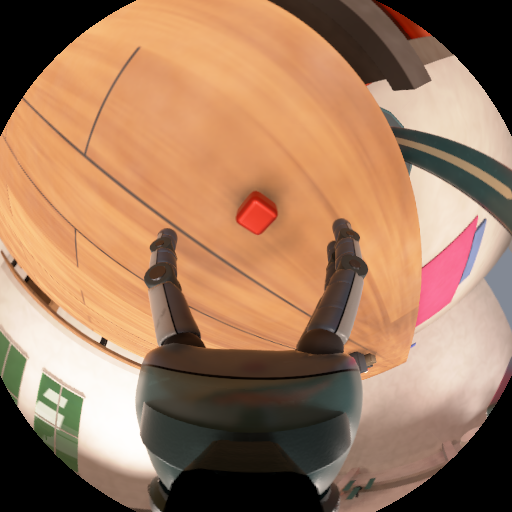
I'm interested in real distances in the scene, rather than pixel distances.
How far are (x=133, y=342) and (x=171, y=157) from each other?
0.726m

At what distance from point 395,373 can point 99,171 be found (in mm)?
6713

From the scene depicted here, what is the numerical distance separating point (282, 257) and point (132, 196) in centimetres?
18.0

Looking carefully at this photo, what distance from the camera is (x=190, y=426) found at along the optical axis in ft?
0.058

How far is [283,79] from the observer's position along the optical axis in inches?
3.00

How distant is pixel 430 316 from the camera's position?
247.7 centimetres

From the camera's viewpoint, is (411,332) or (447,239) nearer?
(411,332)

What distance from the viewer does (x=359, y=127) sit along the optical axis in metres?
0.095

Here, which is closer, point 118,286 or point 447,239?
point 118,286

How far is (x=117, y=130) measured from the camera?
90 millimetres

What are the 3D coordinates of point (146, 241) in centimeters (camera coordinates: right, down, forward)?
(-13.3, -1.8, 17.7)

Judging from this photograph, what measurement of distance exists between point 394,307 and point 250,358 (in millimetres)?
420

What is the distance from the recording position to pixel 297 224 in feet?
0.535

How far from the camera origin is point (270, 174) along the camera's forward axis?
0.131 metres

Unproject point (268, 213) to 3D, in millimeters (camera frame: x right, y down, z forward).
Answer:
(10, -33, 130)

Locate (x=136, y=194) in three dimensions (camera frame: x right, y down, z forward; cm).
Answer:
(-12.3, -6.3, 13.7)

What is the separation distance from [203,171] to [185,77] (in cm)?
8.8

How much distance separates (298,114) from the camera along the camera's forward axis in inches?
3.77

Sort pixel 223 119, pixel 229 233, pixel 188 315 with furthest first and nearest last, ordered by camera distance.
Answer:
1. pixel 229 233
2. pixel 223 119
3. pixel 188 315

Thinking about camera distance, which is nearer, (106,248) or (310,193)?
(310,193)

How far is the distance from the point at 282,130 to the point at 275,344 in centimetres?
42.1

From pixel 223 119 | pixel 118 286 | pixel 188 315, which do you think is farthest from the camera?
pixel 118 286

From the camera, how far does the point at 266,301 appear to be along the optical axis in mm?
250
